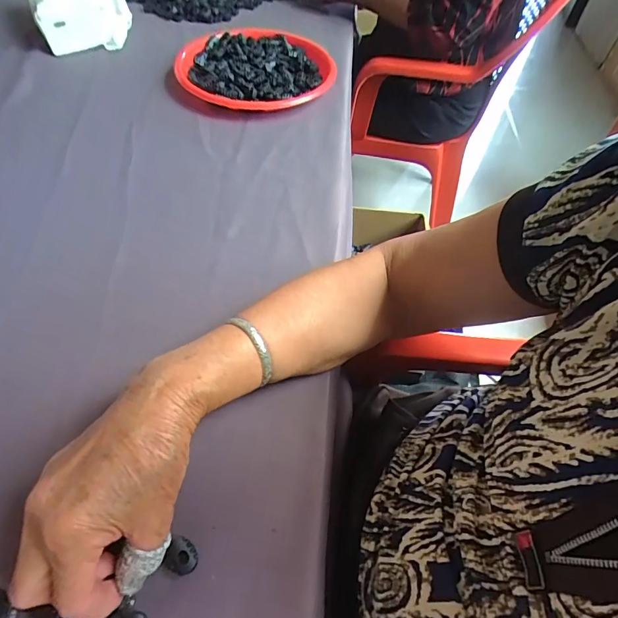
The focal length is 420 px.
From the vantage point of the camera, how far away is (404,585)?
264mm

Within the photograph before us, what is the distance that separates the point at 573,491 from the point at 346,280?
0.19 m

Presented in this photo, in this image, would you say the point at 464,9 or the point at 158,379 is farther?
the point at 464,9

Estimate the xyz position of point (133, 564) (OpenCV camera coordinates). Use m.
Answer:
(-0.101, 0.147, 0.239)

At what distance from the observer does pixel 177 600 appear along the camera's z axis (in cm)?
25.9

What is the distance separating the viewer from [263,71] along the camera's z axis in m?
0.59

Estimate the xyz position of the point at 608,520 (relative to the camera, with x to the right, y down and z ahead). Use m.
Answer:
(0.131, 0.092, 0.181)

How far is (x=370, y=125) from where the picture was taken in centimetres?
88.7

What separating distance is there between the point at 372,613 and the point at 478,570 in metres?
0.08

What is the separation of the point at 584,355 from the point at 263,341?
190 mm

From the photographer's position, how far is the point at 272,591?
26.6 centimetres

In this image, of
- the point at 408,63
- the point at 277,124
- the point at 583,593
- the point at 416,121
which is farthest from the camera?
the point at 416,121

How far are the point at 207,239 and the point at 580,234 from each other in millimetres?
334

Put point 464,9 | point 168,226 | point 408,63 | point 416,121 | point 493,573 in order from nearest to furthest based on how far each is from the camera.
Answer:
point 493,573 < point 168,226 < point 464,9 < point 408,63 < point 416,121

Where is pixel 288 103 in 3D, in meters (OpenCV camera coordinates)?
(-0.027, -0.278, 0.561)

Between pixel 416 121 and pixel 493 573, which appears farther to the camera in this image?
pixel 416 121

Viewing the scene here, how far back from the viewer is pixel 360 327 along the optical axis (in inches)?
12.95

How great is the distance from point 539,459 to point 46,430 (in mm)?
336

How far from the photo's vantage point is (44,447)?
1.012 feet

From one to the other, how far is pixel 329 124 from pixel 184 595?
1.716 feet

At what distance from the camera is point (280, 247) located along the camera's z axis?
0.44m

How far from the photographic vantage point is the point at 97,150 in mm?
509

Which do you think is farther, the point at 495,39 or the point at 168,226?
the point at 495,39
